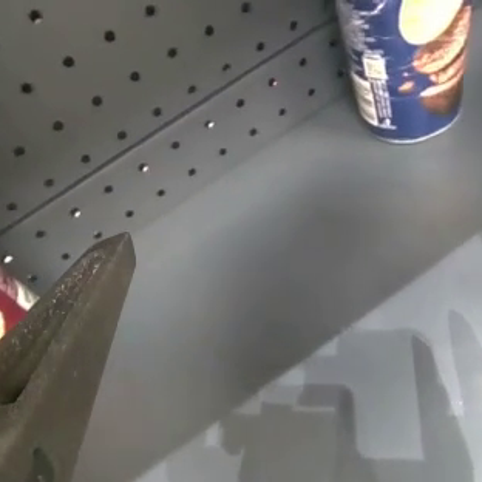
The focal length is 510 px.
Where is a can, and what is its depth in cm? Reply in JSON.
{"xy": [405, 36], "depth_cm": 26.5}
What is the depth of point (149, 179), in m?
0.327
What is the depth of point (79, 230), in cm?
32.6
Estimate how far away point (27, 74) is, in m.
0.252
